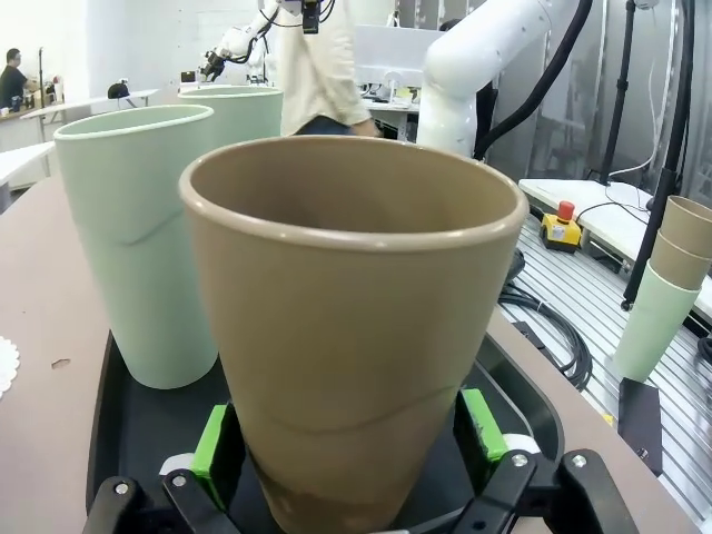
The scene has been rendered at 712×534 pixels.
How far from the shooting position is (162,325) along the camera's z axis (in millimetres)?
202

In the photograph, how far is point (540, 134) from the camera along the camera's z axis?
10.329ft

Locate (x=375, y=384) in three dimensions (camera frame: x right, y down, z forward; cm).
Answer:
(0.4, 2.2, 7.6)

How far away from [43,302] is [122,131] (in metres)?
0.251

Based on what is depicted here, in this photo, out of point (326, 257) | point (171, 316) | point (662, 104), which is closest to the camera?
point (326, 257)

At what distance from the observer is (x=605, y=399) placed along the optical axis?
0.426 m

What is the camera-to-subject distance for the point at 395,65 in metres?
2.044

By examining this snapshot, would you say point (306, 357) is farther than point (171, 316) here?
No

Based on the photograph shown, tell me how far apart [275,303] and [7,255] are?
492mm

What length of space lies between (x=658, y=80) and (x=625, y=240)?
2132 mm

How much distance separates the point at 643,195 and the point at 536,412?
1.248 metres

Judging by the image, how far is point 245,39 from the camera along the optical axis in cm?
177.5

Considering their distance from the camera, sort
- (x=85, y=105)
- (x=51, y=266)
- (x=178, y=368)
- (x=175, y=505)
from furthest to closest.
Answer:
(x=85, y=105)
(x=51, y=266)
(x=178, y=368)
(x=175, y=505)

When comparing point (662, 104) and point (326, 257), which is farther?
point (662, 104)

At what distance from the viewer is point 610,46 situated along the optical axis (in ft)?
7.172

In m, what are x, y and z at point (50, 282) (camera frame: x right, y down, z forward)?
(-0.297, 0.011, 0.317)

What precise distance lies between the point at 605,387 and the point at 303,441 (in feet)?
1.663

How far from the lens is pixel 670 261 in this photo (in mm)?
370

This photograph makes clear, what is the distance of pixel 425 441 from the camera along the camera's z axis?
10.3 cm

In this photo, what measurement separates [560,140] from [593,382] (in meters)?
3.112

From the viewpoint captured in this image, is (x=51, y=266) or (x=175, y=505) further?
(x=51, y=266)

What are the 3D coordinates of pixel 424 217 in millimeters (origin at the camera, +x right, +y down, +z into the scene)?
(23, -18, 132)

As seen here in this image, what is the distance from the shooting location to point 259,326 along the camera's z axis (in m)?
0.071
